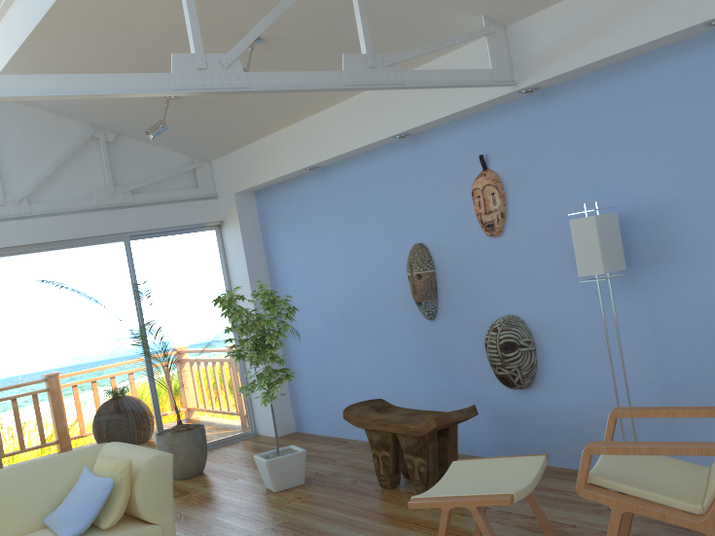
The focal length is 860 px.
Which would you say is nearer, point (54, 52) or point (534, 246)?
point (534, 246)

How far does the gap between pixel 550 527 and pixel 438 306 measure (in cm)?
222

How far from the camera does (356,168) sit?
21.1ft

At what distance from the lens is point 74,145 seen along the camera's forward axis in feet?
24.0

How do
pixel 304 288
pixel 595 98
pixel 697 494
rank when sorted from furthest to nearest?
pixel 304 288
pixel 595 98
pixel 697 494

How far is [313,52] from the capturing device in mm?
5373

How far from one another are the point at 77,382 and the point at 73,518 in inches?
125

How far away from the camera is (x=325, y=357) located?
7.21 meters

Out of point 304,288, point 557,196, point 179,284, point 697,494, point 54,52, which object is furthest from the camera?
point 179,284

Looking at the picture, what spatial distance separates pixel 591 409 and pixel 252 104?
3306mm

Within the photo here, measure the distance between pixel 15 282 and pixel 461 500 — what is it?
15.9 feet

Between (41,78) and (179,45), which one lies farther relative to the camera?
(179,45)

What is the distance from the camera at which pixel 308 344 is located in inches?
292

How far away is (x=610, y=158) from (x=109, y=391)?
4.72 m

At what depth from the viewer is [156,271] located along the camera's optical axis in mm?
7691

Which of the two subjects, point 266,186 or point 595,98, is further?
point 266,186

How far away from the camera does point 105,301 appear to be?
24.2 ft

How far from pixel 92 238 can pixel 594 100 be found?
4.51 m

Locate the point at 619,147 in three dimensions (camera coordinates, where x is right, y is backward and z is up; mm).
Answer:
(1359, -4422, 627)

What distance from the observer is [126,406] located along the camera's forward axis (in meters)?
7.39

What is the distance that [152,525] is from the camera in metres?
4.27

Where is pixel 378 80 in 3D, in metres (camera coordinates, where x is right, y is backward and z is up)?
(0.10, -4.18, 0.91)

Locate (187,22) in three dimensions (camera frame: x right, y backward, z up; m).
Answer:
(-0.72, -3.68, 1.03)
